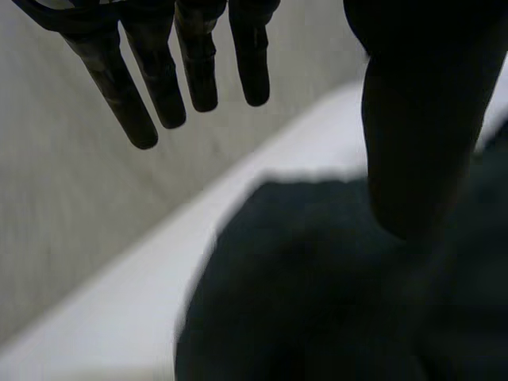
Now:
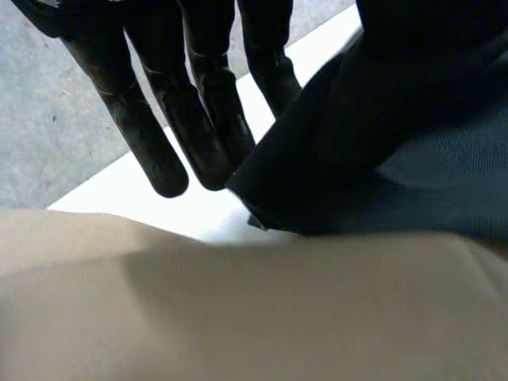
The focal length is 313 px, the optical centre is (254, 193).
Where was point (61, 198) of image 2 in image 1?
[52, 313]
